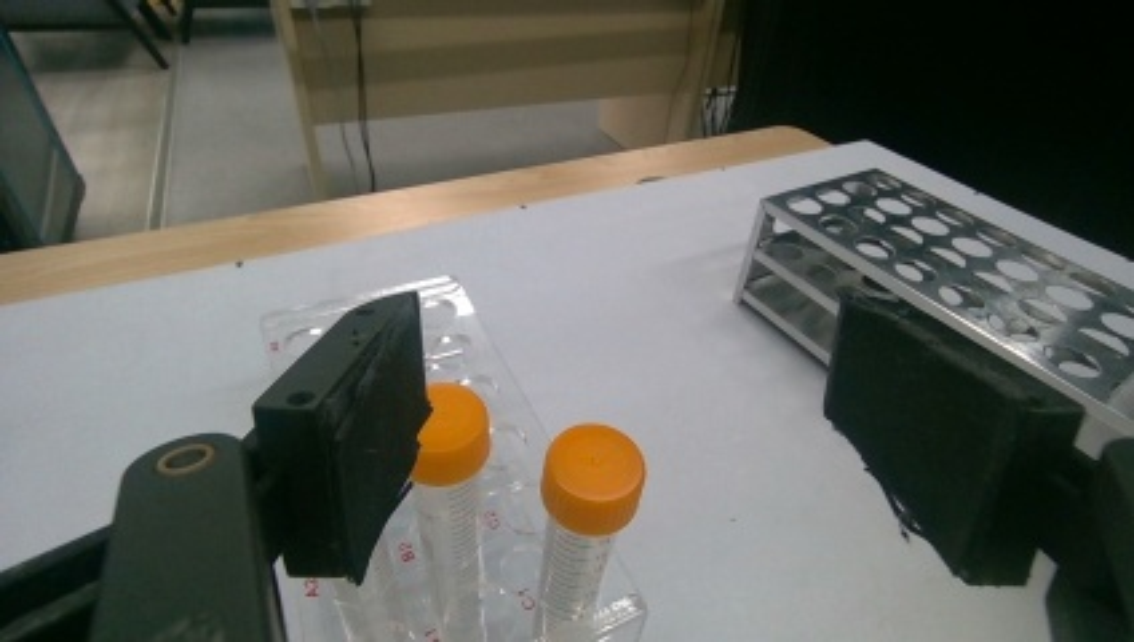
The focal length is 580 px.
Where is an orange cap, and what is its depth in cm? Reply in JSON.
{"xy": [592, 464], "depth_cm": 11.8}
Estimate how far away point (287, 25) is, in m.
1.30
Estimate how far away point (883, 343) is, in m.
0.09
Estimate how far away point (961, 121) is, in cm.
100.8
